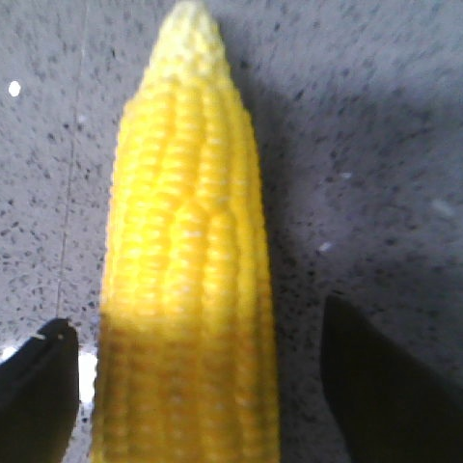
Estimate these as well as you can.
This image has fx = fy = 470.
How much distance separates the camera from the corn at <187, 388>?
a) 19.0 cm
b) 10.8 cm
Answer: b
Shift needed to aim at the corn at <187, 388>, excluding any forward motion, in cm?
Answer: left: 0.4 cm / down: 0.3 cm
